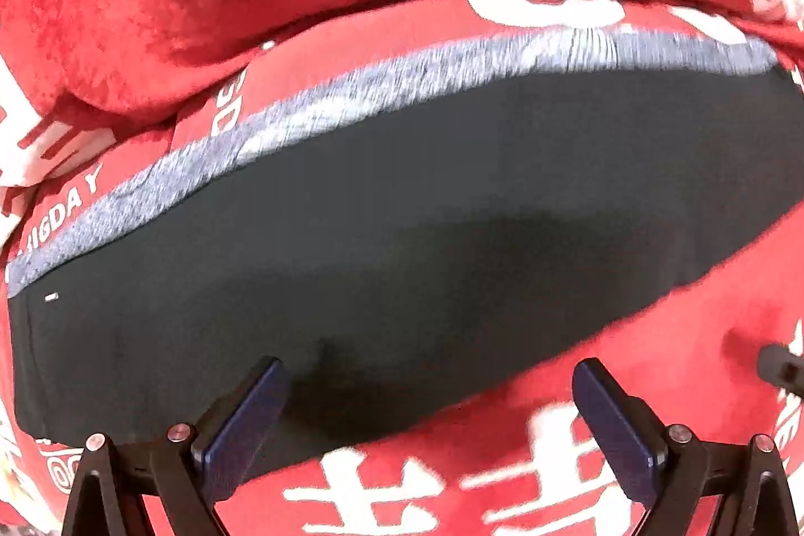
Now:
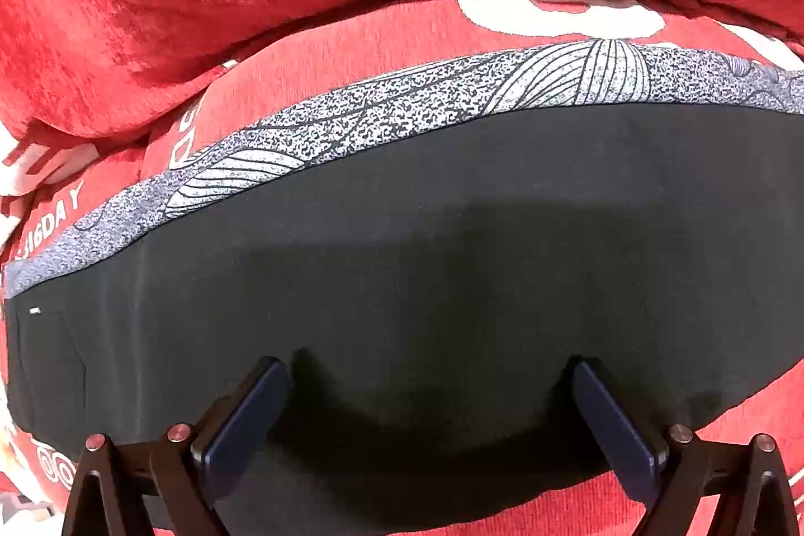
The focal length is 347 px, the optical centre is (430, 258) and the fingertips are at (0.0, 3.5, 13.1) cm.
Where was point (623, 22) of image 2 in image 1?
[593, 11]
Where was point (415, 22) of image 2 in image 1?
[437, 13]
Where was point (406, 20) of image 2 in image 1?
[428, 11]
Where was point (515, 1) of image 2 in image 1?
out of view
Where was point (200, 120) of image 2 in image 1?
[247, 91]
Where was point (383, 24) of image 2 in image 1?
[411, 14]
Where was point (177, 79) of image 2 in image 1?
[216, 58]
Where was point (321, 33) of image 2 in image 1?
[359, 20]
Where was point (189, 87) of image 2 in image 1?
[230, 65]
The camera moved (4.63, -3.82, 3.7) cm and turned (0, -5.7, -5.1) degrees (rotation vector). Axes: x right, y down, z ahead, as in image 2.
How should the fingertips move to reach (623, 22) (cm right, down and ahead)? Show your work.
Same point in image 1: (593, 11)
Lens distortion: too large to triangulate
Estimated depth ≈ 13.7 cm
Right of the camera ≈ 10.8 cm
Down from the camera ≈ -13.2 cm
From the fingertips = (right, down, depth) - fingertips = (10.8, -13.2, 13.7) - (0.0, 3.5, 13.1) = (10.8, -16.7, 0.6) cm
Between the fingers? no
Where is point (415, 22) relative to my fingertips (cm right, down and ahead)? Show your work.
Same point in image 1: (437, 13)
Lens distortion: too large to triangulate
Estimated depth ≈ 15.0 cm
Right of the camera ≈ -0.8 cm
Down from the camera ≈ -12.2 cm
From the fingertips = (right, down, depth) - fingertips = (-0.8, -12.2, 15.0) - (0.0, 3.5, 13.1) = (-0.8, -15.7, 1.9) cm
Between the fingers? no
